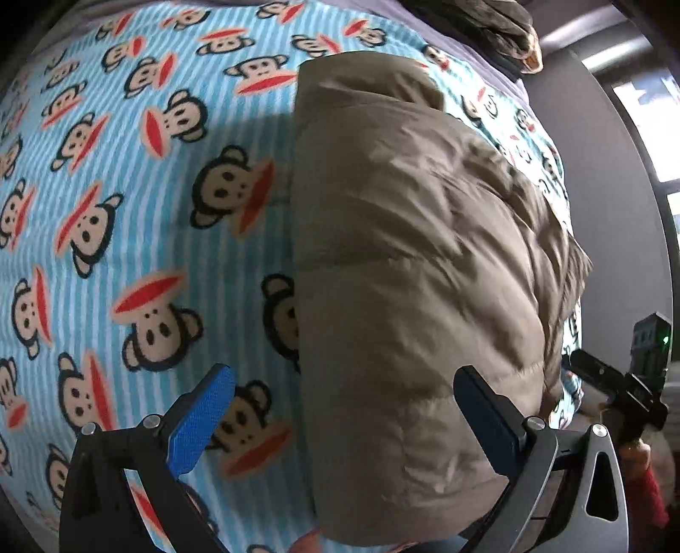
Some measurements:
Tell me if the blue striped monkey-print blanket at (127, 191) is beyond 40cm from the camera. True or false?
False

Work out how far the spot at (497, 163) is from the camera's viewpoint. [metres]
0.152m

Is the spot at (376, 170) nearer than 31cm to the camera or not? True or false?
True

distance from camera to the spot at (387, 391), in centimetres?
12.4cm

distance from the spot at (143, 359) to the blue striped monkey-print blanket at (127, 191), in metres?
0.147m

